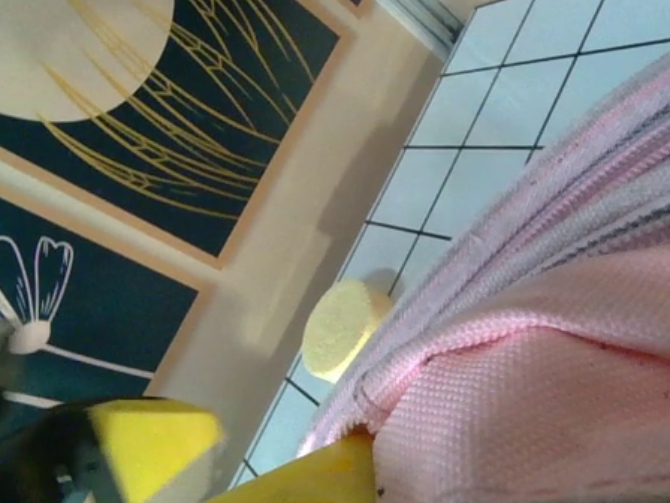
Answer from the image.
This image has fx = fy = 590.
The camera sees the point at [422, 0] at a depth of 740mm.
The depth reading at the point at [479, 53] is 660mm.
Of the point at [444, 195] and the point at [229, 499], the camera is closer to the point at [229, 499].
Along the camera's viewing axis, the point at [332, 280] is 725mm out.
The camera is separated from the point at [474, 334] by 80mm.
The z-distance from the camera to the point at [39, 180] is 598mm.
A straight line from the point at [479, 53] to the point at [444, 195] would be 188mm long.
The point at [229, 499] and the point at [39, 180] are 604mm apart.
